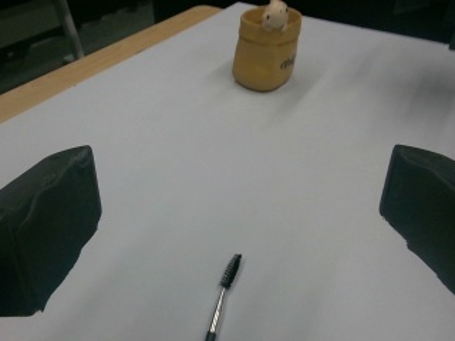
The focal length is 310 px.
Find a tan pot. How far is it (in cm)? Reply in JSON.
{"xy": [266, 49], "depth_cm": 35.3}
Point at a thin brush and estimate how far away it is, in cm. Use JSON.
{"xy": [231, 273], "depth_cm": 21.4}
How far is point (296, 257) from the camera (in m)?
0.229
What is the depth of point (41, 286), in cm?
6.3
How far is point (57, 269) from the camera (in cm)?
6.8
